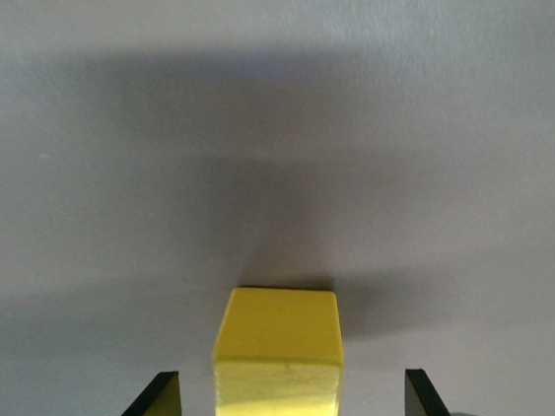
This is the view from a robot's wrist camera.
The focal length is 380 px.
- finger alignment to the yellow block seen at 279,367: 0.4 centimetres to the left, 1.3 centimetres up.
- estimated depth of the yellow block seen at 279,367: 14.4 centimetres.
